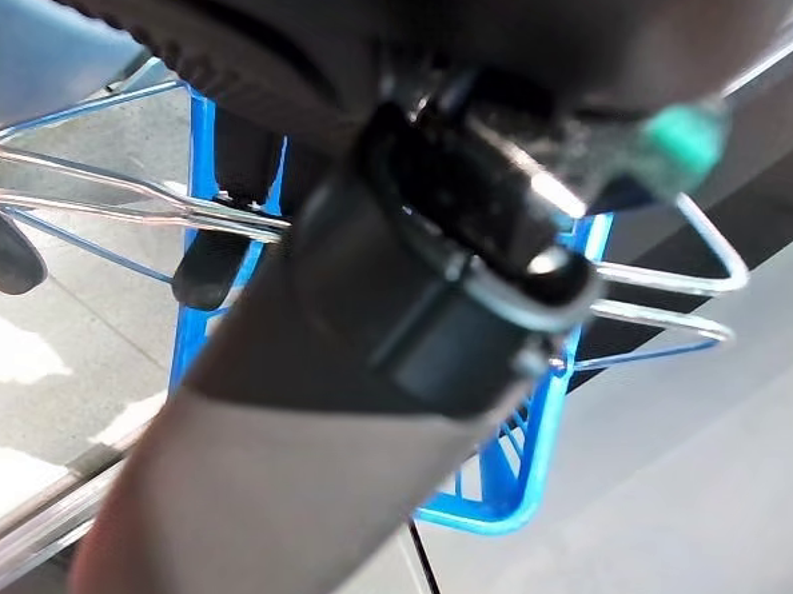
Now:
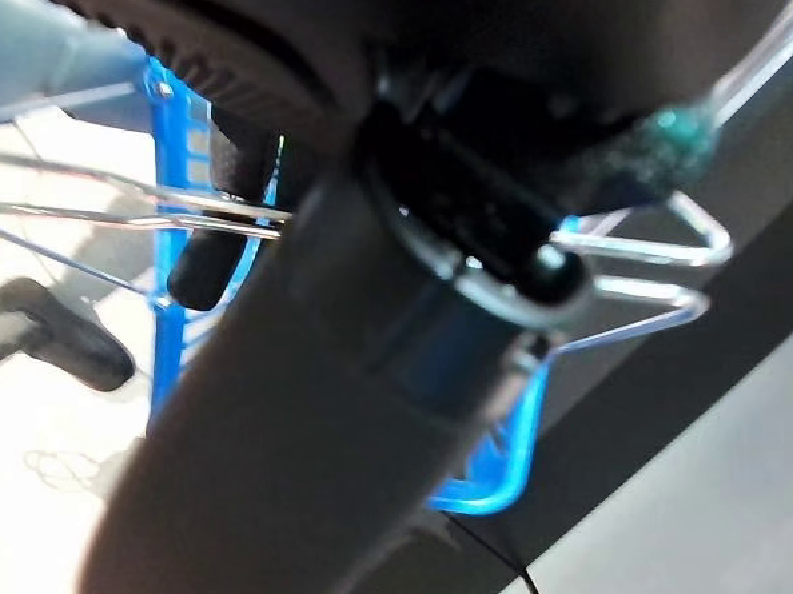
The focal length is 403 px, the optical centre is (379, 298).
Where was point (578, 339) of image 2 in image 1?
hidden
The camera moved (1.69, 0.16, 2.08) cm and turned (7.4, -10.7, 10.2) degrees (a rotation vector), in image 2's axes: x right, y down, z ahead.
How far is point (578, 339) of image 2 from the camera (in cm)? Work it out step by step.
In image 1: hidden, so can't triangulate
Depth ≈ 40.9 cm
